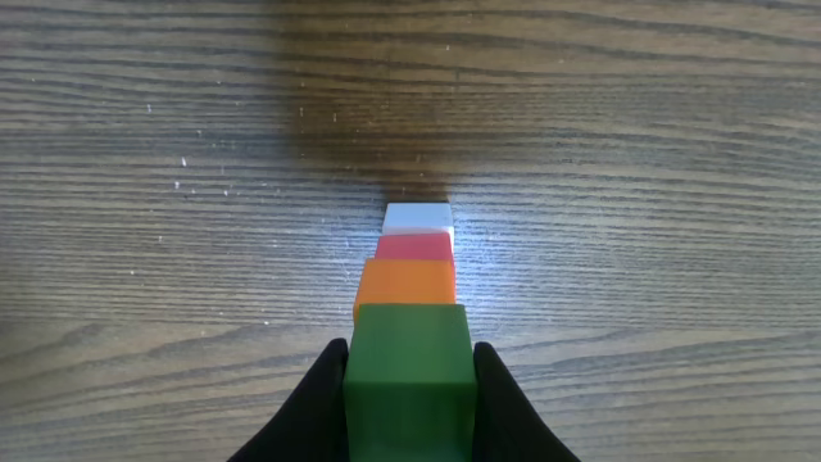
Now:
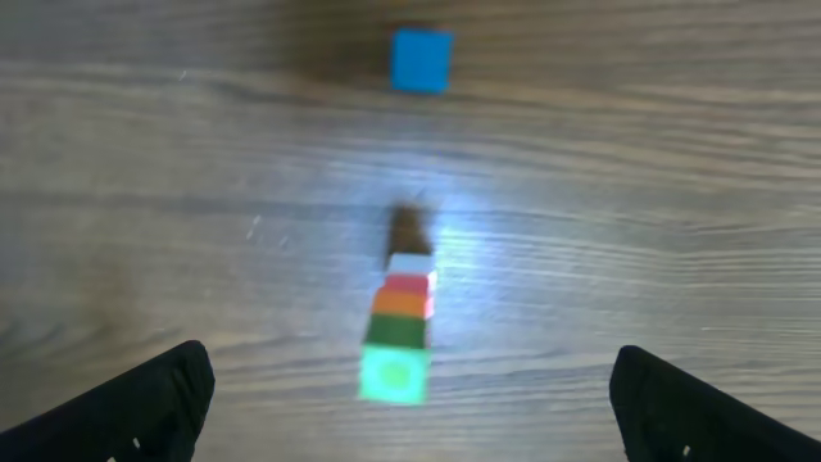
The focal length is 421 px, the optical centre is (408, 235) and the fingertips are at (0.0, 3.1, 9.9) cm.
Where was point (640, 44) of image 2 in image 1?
out of view
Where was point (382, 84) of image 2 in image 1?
out of view
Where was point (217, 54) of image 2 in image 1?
out of view
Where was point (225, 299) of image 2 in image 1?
[158, 278]
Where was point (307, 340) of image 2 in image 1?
[274, 331]
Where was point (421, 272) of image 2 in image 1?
[435, 225]
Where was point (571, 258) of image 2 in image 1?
[651, 198]
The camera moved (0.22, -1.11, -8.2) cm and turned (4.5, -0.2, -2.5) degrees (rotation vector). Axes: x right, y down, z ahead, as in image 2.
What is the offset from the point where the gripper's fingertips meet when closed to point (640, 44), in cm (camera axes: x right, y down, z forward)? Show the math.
In image 1: out of view, so can't triangulate
Estimated depth: about 22.0 cm
Right of the camera: about 12.3 cm
Down from the camera: about -10.1 cm
Offset = (right, down, depth) - fingertips = (12.3, -10.1, 22.0) - (0.0, 3.1, 9.9) = (12.3, -13.2, 12.1) cm
Would closing now pinch that exact spot? no
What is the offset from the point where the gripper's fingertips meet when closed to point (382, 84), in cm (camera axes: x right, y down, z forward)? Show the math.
In image 1: out of view, so can't triangulate
Estimated depth: about 22.9 cm
Right of the camera = (x - centre x) * depth / focal length = (382 - 408) * 22.9 / 421 = -1.4 cm
Down from the camera = (y - centre y) * depth / focal length = (84 - 235) * 22.9 / 421 = -8.2 cm
Offset = (right, down, depth) - fingertips = (-1.4, -8.2, 22.9) - (0.0, 3.1, 9.9) = (-1.4, -11.3, 13.0) cm
Would closing now pinch that exact spot? no
